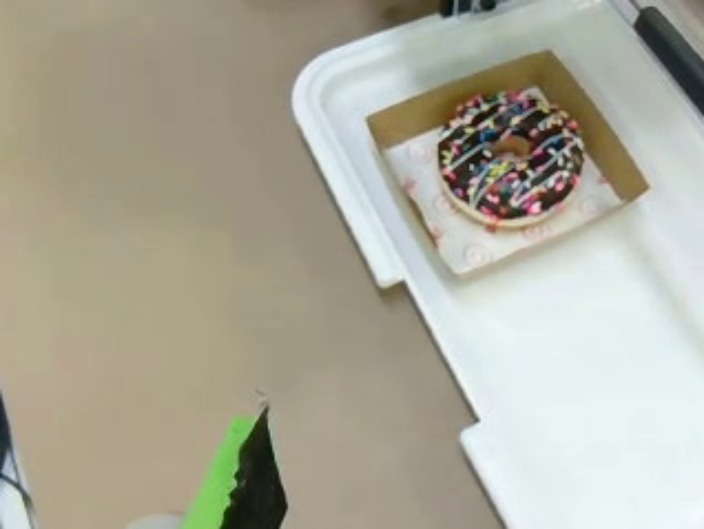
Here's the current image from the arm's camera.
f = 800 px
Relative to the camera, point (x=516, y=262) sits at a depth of 0.495 meters.
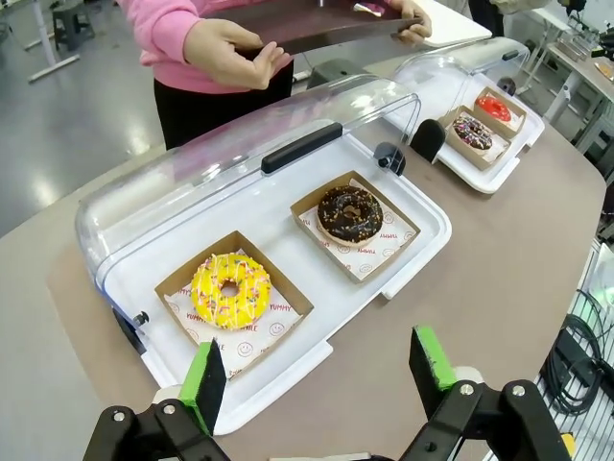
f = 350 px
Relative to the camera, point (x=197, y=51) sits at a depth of 0.355 meters.
